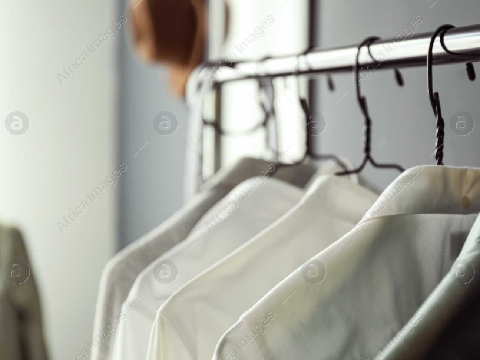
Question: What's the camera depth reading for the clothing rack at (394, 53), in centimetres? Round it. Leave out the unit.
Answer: 53

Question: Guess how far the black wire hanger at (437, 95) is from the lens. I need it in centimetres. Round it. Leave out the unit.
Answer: 49

